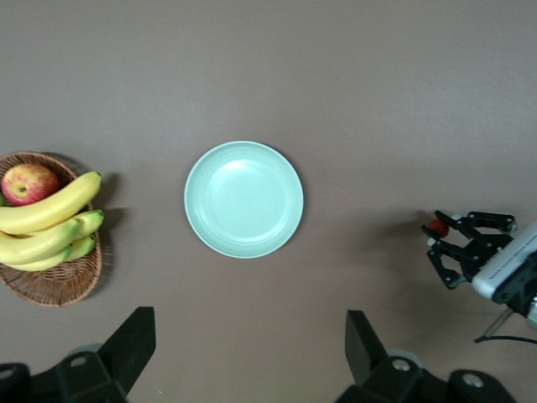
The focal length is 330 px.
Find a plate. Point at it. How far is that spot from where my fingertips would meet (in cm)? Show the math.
Where the fingertips would meet: pixel (250, 328), depth ≈ 16.4 cm
Plate: pixel (243, 189), depth ≈ 55.8 cm
Ahead = object depth − fingertip depth = 55.8 − 16.4 = 39.4 cm
Right of the fingertips ≈ -3.7 cm
Down from the fingertips ≈ -8.9 cm
Total distance = √(ahead² + right² + down²) = √(39.4² + (-3.7)² + (-8.9)²) = 40.6 cm
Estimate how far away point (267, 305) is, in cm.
60.2
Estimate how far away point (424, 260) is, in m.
0.572
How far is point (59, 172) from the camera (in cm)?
54.6
